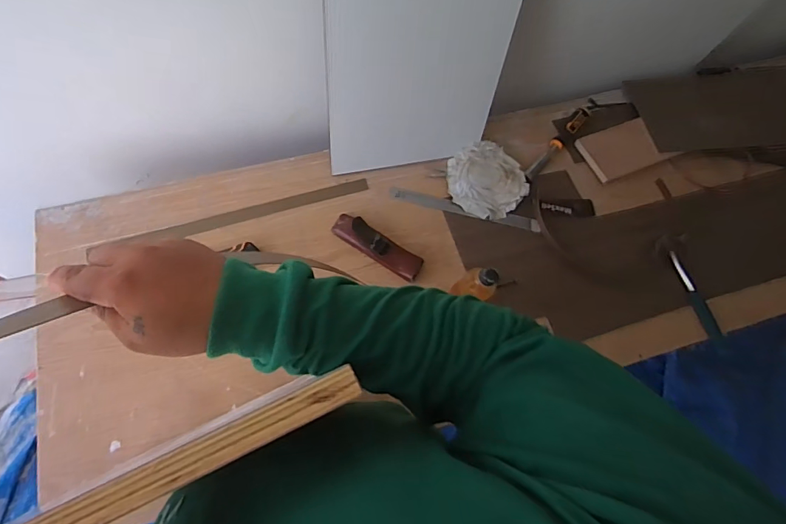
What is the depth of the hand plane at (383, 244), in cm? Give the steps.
Endpoints: (336, 220), (420, 275)
Actual span ~ 20.0 cm
Span in pixels = sqrt((420 - 336)**2 + (275 - 220)**2) = 100 px
Focal length ~ 430 px
Depth = focal length * actual span / span in pixels = 430 * 20.0 / 100 = 86.0 cm
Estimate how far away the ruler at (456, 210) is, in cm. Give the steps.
Endpoints: (391, 193), (539, 227)
Actual span ~ 32.8 cm
Span in pixels = sqrt((539 - 391)**2 + (227 - 193)**2) = 152 px
Depth = focal length * actual span / span in pixels = 430 * 32.8 / 152 = 92.8 cm
